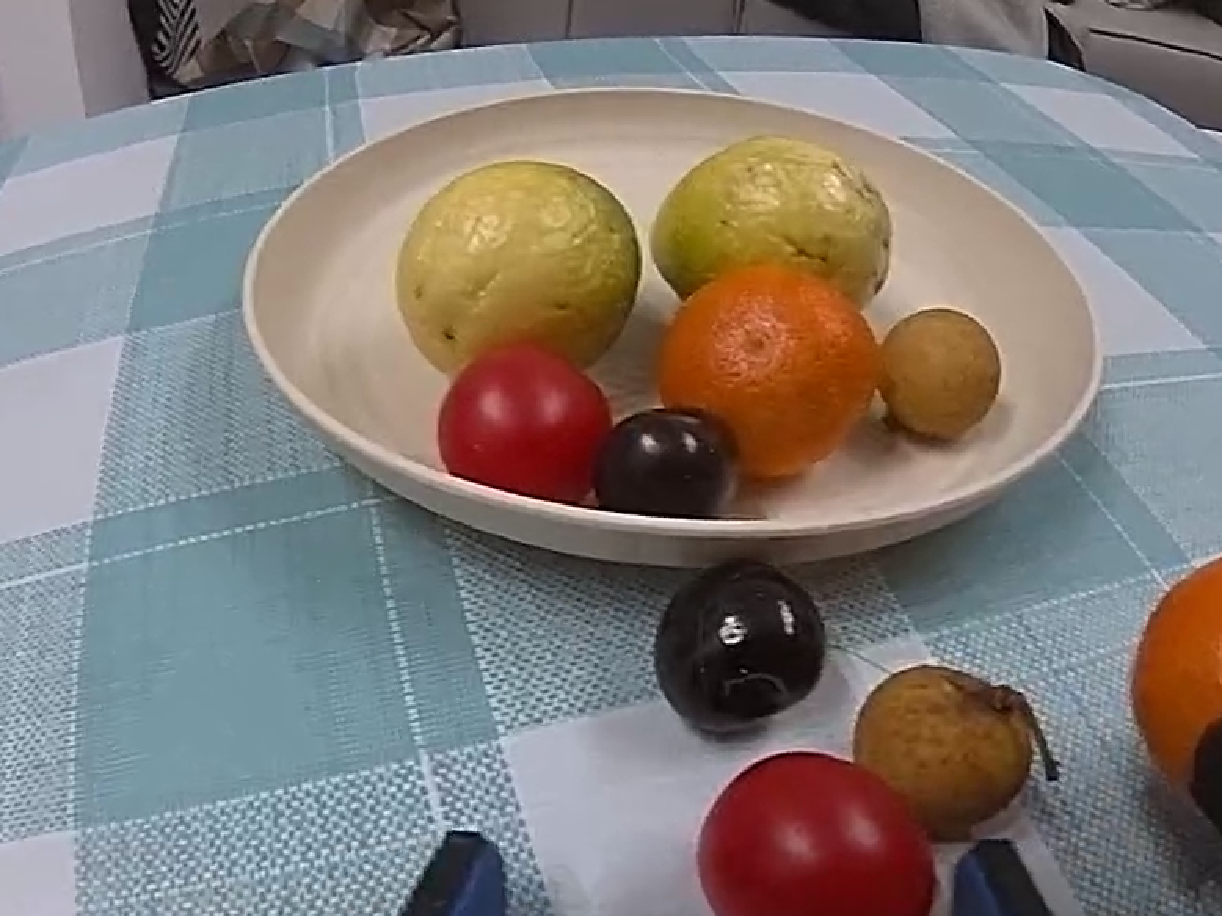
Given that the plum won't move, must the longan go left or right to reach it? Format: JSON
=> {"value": "left"}
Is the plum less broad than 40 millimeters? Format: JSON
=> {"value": true}
